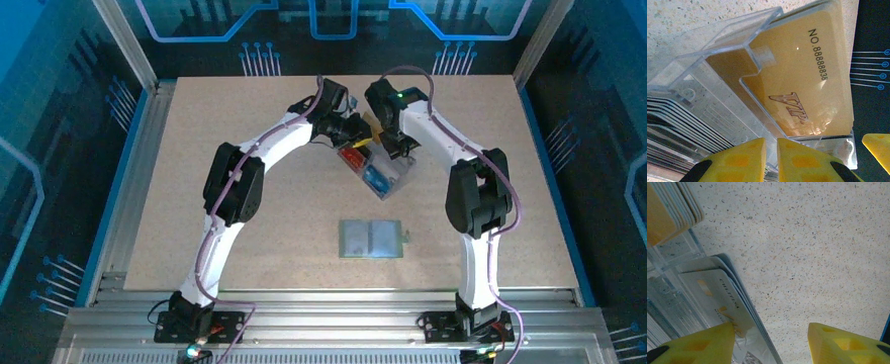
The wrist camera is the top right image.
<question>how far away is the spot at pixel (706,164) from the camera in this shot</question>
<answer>approx. 0.060 meters</answer>
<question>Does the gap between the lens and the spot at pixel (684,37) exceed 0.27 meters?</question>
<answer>no</answer>
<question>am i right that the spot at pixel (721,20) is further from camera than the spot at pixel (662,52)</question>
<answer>yes</answer>
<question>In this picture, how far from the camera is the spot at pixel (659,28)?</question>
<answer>approx. 0.107 meters</answer>
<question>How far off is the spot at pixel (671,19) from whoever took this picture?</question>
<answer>approx. 0.111 meters</answer>
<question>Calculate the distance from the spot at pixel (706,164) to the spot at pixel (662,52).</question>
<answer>approx. 0.090 meters</answer>
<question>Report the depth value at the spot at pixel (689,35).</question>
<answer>approx. 0.111 meters</answer>
